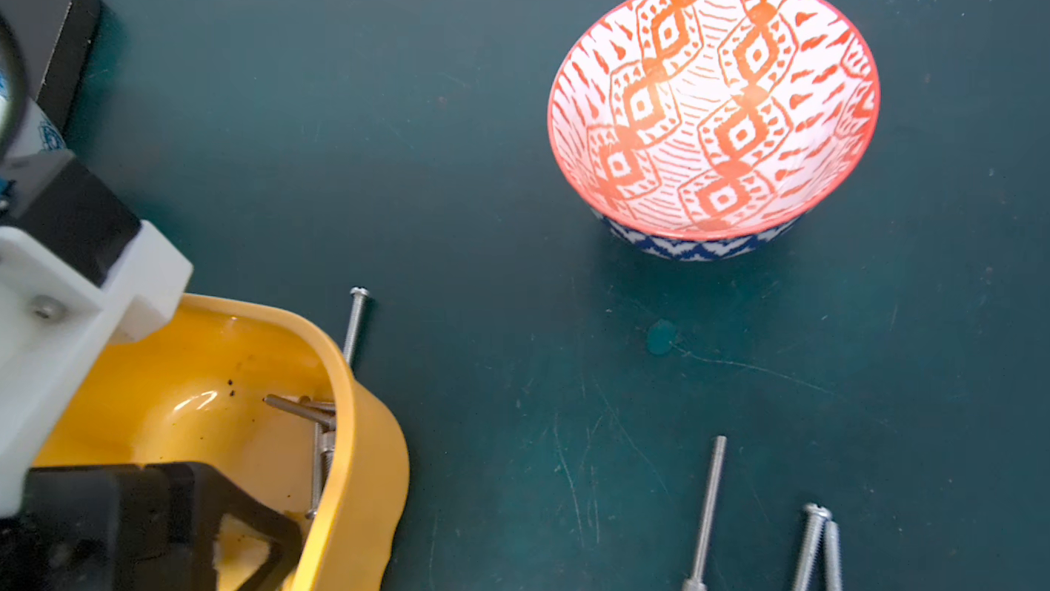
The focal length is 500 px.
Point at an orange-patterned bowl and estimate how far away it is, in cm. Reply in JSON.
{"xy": [713, 101], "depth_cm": 23.4}
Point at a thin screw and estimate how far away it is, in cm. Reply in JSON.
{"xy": [694, 589], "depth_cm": 17.8}
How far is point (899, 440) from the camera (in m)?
0.187
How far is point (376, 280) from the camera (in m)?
0.257
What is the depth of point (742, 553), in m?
0.182
